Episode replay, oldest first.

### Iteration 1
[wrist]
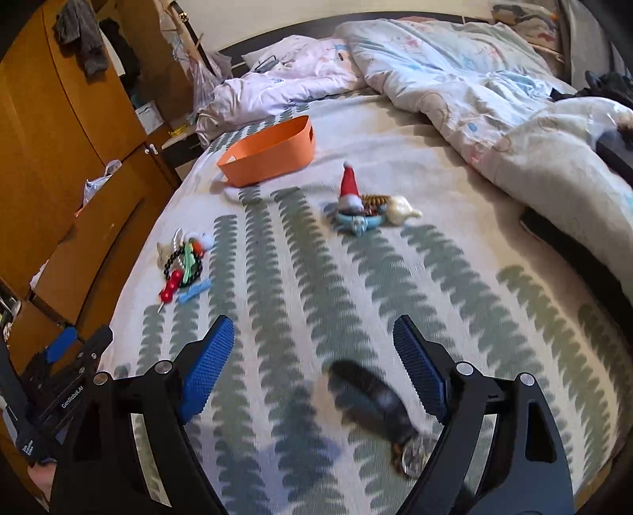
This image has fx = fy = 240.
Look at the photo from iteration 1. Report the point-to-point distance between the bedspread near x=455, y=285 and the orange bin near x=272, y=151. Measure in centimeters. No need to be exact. around 36 cm
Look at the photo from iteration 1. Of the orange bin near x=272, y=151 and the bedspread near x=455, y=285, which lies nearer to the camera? the bedspread

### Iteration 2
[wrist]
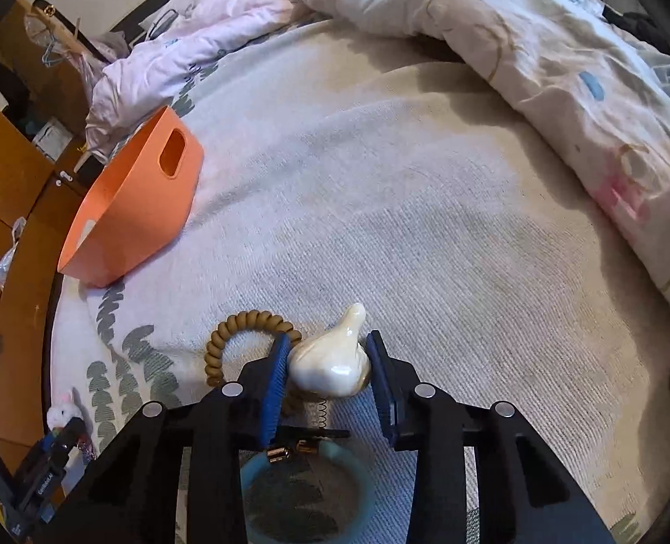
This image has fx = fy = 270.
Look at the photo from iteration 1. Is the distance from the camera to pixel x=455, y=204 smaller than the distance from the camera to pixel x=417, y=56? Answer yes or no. yes

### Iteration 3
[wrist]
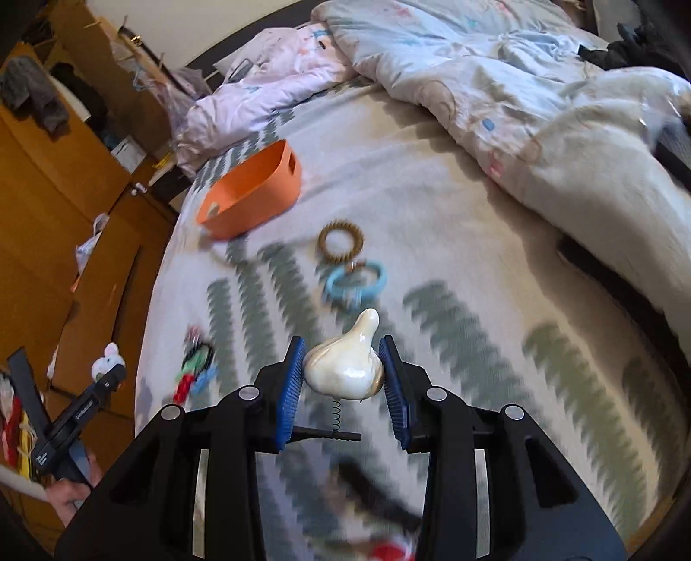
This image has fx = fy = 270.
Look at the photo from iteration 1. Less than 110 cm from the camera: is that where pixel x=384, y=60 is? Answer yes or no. yes
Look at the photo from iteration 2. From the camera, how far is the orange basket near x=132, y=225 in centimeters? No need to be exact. around 16 cm

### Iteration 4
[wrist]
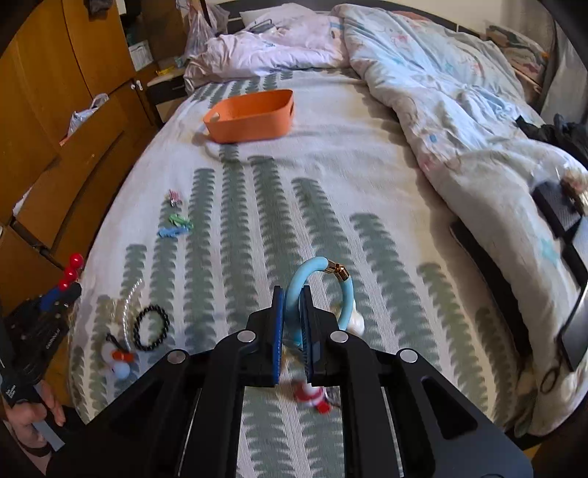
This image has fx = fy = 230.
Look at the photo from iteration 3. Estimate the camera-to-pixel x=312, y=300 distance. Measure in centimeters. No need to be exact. around 29 cm
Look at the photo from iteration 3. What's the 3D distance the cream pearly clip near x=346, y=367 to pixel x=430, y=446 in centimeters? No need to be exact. around 5 cm
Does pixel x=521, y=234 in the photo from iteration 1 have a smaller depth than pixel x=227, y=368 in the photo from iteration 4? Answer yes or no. no
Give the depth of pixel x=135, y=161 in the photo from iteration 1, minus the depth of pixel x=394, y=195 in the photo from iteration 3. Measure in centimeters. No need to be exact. 81 cm
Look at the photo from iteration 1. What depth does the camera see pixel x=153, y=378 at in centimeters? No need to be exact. around 6 cm
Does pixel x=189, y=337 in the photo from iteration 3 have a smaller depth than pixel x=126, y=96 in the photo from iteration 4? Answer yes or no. yes
